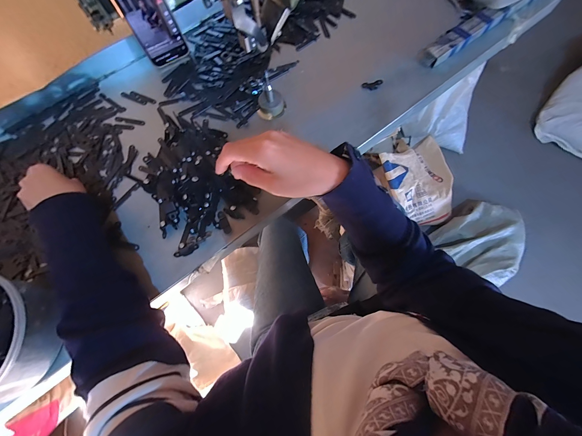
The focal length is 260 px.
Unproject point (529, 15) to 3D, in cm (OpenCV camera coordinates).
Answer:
(43.5, -36.9, 47.9)

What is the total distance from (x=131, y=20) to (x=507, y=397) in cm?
61.4

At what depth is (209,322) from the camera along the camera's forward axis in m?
1.136

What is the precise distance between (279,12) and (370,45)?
0.248 m

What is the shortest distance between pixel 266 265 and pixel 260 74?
0.413 m

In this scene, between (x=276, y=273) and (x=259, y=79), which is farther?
(x=276, y=273)

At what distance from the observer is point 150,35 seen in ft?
1.442

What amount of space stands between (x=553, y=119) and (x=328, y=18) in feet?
4.891

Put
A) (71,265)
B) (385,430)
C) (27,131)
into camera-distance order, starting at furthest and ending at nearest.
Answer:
(27,131)
(71,265)
(385,430)

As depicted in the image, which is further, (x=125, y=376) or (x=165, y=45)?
(x=165, y=45)

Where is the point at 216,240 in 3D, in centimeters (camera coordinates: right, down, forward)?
(-10.7, 3.2, 37.5)

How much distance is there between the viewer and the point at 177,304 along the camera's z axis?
42.06 inches

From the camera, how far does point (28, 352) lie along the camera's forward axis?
291 millimetres

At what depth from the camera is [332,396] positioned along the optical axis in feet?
0.657

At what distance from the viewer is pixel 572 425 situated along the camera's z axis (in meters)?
0.126

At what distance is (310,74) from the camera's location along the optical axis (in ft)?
1.515

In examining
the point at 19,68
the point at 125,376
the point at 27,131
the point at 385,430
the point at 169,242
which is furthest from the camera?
the point at 19,68

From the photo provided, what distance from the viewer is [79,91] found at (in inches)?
18.40

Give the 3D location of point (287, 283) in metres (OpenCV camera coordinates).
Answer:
(-0.009, 0.151, 0.608)

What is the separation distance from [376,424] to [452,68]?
53.7 centimetres

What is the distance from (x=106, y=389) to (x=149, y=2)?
0.528 metres

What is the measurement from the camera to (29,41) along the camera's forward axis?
93.9 centimetres

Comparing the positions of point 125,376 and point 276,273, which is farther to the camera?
point 276,273
